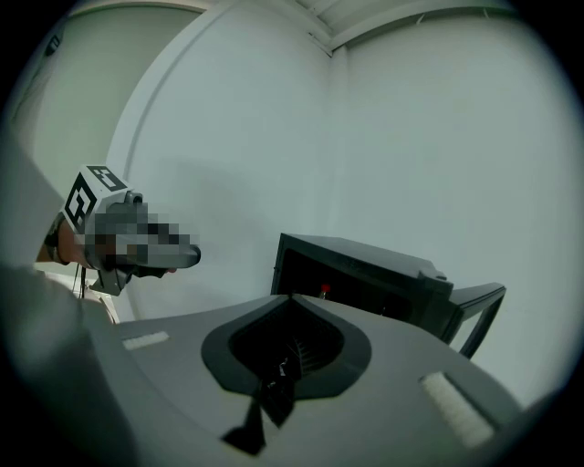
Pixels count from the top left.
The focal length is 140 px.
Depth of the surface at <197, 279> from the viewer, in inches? 16.3 in
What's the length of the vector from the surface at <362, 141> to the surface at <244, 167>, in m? 0.423 m
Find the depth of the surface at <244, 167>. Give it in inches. 16.1 in
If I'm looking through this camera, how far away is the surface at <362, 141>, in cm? 41.4 cm
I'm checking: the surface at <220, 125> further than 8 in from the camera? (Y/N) Y
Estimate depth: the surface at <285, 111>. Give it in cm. 42.0 cm
